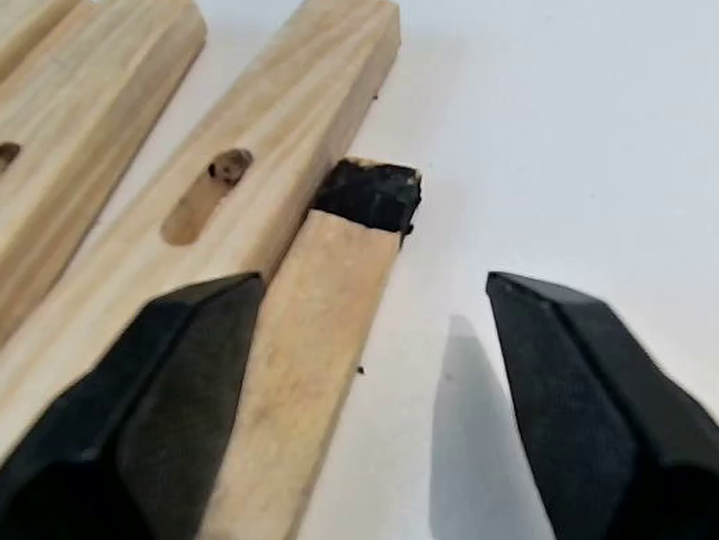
(1) Tell me how far into the scene the spot at (266, 154) sits, measured from the camera. I need it in cm.
Solution: approximately 11.7 cm
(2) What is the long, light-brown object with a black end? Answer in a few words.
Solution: A strip of wood
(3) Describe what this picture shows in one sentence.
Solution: Two dark gripper fingers reach over a white surface where several pieces of light wood lie side by side, some with slots cut in them and one with a black end.
(4) How far is the spot at (321, 320) away from the spot at (266, 154) (cm)?
Solution: approximately 5.1 cm
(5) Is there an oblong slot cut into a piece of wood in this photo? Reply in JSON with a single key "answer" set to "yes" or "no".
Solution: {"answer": "yes"}
